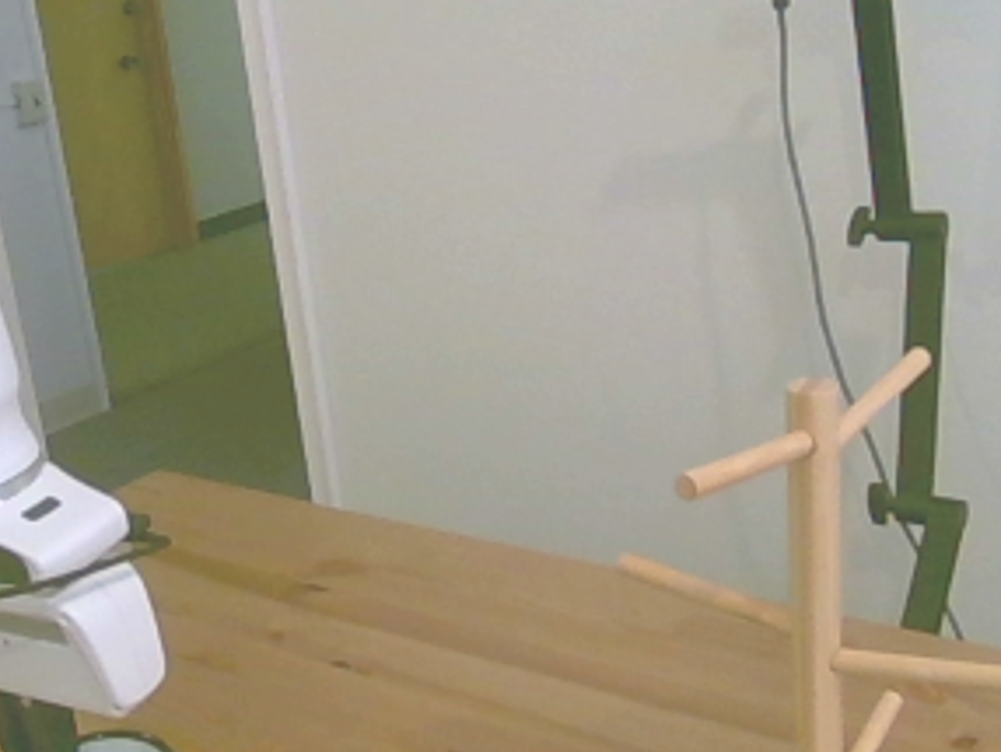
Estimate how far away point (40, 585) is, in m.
0.671
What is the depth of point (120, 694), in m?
0.690
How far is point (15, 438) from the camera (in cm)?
70.9
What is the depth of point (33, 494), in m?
0.712
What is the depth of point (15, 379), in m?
0.709
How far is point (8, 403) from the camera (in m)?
0.703
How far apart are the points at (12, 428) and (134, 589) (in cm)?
10.4
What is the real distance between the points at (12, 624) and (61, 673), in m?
0.039
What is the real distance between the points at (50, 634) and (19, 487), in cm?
7.8
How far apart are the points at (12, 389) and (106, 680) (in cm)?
15.4
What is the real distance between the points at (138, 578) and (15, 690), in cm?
11.1
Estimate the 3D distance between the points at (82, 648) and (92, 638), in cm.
1.7
